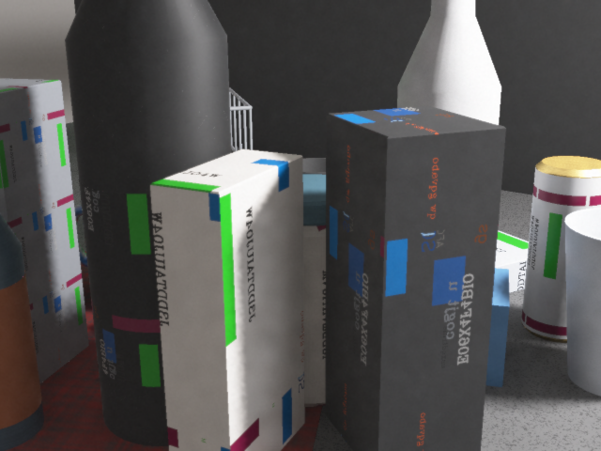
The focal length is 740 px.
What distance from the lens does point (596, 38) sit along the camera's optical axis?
89.1 centimetres

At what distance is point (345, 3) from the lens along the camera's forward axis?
1091 millimetres

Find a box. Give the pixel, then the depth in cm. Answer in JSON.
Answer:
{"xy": [232, 301], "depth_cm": 35.8}

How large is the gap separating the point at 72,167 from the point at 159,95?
2.619 feet

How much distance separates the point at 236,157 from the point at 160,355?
12.1 centimetres

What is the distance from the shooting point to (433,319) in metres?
0.386

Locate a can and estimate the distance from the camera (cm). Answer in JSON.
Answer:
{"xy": [547, 238], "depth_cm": 54.4}

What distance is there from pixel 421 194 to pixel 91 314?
355 mm

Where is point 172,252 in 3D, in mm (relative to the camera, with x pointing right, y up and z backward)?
(-62, -13, -357)

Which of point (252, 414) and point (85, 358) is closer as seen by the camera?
point (252, 414)

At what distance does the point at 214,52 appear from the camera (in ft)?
1.280

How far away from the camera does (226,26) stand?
1.242 m

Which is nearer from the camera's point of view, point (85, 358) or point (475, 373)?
point (475, 373)

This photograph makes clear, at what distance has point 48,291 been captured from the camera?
1.656 feet

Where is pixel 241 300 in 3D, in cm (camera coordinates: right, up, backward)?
(-2.9, -3.7, -36.6)

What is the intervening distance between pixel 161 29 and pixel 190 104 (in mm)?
40

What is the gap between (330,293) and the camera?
43.8 centimetres

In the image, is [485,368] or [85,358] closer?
[485,368]

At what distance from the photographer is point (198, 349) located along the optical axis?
36.7 centimetres
